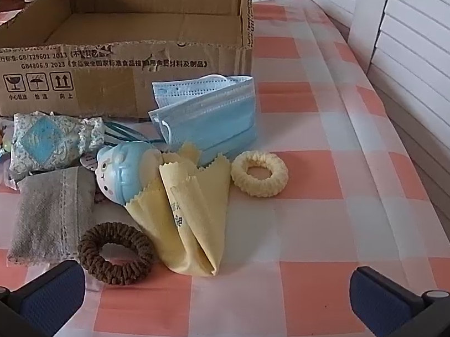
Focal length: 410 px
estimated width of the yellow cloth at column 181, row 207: 68 mm
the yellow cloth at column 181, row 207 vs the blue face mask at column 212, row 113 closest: The yellow cloth
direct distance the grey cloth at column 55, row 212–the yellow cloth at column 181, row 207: 91 mm
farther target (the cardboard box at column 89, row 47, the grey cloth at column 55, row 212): The cardboard box
